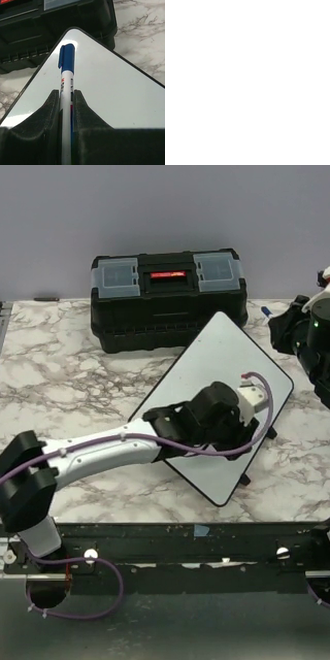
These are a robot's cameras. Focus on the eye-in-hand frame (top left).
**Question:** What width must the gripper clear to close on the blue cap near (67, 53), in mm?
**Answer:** ~14 millimeters

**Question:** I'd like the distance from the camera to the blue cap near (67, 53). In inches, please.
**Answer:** ~6.8 inches

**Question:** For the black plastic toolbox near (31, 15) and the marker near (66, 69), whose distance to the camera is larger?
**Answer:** the black plastic toolbox

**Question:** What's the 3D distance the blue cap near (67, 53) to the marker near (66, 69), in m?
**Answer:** ~0.020 meters

